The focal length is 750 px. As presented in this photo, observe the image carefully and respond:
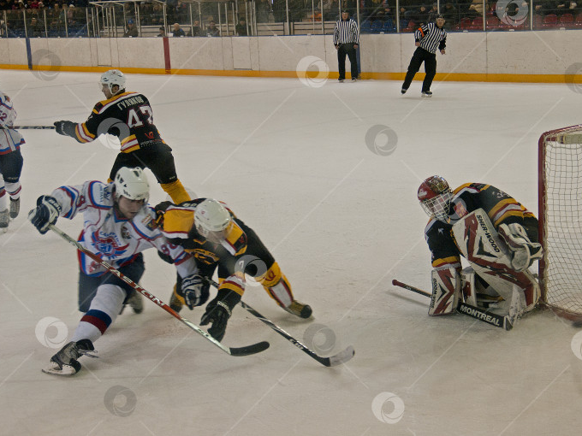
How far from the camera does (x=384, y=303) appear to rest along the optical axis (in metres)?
3.89

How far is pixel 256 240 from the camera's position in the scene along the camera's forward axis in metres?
3.58

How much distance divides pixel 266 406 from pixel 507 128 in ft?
21.1

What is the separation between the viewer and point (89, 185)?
3.43 meters

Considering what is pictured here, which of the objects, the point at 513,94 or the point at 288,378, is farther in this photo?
the point at 513,94

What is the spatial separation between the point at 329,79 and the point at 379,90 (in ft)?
8.60

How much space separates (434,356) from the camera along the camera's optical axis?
3.23 metres

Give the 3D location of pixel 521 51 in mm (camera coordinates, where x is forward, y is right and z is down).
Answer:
(12566, 3870, -2793)

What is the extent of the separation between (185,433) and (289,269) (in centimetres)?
185

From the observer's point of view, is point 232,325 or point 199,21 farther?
point 199,21

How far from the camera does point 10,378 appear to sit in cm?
318

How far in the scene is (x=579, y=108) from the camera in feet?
30.9

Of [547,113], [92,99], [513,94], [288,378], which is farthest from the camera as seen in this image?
[92,99]

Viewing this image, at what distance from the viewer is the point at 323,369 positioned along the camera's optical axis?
10.4ft

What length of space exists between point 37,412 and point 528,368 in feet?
6.41

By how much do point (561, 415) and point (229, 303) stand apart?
4.61ft

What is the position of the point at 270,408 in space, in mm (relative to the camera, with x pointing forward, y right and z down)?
(2843, -76, 720)

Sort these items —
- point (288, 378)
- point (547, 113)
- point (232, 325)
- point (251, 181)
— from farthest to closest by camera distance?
point (547, 113) → point (251, 181) → point (232, 325) → point (288, 378)

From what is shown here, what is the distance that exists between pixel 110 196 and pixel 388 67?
11.7 meters

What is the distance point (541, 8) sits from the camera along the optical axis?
12352 mm

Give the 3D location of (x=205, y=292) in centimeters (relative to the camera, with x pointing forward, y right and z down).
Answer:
(348, -39, 35)

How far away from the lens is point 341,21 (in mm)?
13975

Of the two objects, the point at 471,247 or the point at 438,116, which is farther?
the point at 438,116
